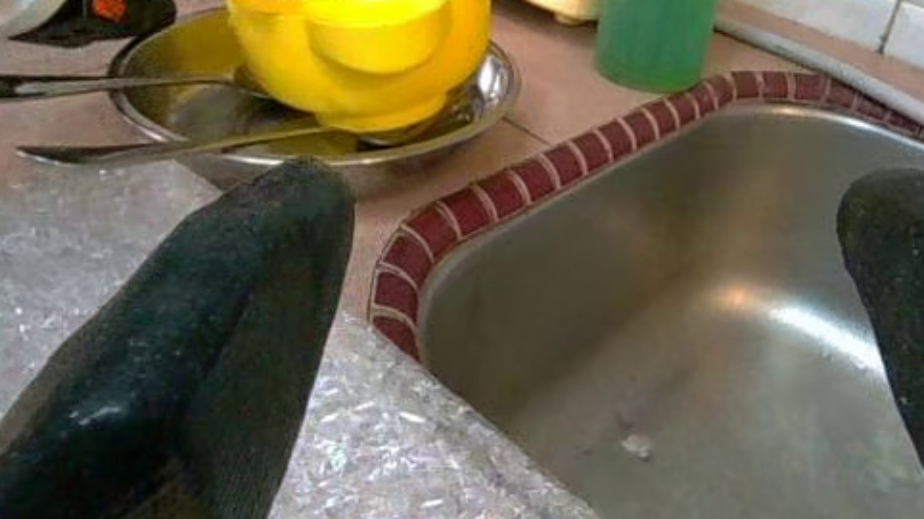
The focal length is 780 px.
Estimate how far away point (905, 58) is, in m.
0.483
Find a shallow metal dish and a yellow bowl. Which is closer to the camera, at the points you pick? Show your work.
Shallow metal dish: at (198, 45), depth ≈ 33.8 cm
Yellow bowl: at (369, 54), depth ≈ 27.2 cm
Depths: 27.2 < 33.8
Closer: yellow bowl
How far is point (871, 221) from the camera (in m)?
0.094
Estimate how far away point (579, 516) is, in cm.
16.2
